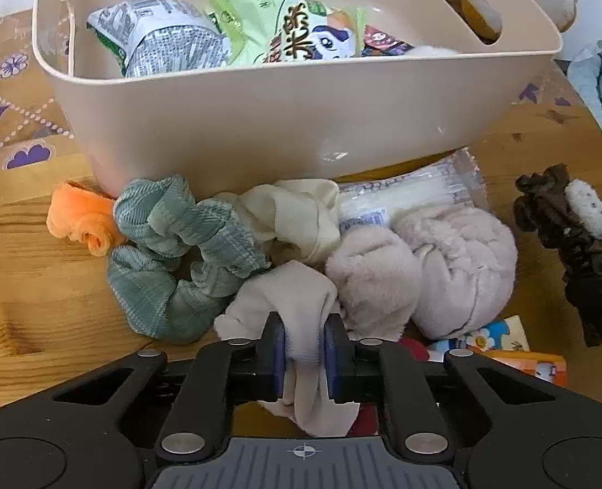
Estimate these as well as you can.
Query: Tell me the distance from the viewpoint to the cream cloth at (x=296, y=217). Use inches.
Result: 7.3
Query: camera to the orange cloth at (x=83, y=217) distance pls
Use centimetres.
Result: 17.9
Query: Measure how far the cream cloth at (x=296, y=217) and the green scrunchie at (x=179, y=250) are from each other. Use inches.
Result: 2.1
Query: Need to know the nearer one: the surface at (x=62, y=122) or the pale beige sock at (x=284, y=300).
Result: pale beige sock at (x=284, y=300)
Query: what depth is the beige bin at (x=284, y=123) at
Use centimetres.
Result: 17.0
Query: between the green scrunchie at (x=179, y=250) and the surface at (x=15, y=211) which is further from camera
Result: surface at (x=15, y=211)
